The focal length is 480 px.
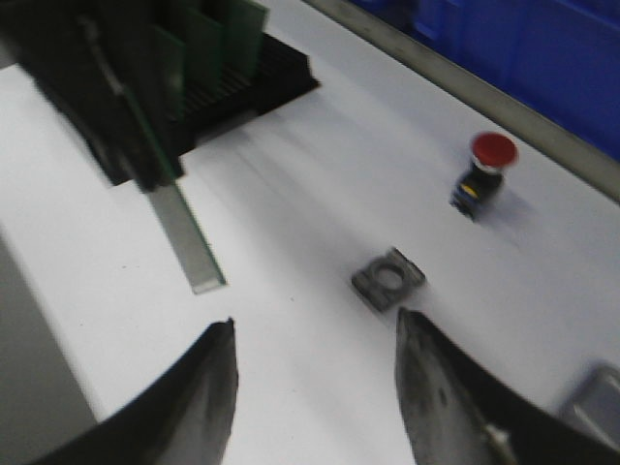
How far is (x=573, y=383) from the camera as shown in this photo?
14.31 inches

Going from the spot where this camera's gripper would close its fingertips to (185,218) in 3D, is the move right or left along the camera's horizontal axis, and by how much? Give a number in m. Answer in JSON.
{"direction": "left", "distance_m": 0.051}

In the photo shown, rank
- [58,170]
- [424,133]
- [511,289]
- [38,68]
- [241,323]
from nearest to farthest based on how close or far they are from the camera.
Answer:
1. [38,68]
2. [241,323]
3. [511,289]
4. [58,170]
5. [424,133]

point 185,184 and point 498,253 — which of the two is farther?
point 185,184

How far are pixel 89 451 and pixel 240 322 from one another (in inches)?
12.94

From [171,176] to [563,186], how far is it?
43.7cm

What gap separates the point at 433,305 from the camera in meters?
0.404

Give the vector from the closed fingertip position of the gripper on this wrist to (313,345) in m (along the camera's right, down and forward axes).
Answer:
(0.002, 0.066, 0.263)

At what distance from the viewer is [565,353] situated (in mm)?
382

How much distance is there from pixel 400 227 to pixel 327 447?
20.6cm

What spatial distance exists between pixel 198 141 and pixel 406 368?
44.2cm

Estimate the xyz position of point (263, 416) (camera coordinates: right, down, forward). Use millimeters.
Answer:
(-31, 140, 346)

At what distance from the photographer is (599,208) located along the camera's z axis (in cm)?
47.2

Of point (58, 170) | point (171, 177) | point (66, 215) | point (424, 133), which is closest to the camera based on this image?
point (171, 177)

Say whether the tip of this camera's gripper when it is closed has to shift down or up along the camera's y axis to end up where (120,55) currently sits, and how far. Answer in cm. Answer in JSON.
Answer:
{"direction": "up", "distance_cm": 9.1}

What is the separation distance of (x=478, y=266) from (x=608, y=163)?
6.78 inches

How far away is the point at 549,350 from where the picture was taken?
0.383 metres

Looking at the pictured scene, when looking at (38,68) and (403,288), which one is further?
(403,288)

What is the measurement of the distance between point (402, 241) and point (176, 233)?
28.7 centimetres

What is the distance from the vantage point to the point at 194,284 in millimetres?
208

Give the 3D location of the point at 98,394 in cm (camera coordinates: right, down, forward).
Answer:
(-15.2, 12.6, 35.0)

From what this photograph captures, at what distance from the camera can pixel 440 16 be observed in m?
0.534

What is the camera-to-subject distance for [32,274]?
409 mm

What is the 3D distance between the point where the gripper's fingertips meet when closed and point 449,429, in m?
0.043

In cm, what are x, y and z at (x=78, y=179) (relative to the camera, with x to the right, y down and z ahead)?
(-22.6, -4.1, 47.6)

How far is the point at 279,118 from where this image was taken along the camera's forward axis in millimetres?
539

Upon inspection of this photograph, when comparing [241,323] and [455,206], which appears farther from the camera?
[455,206]
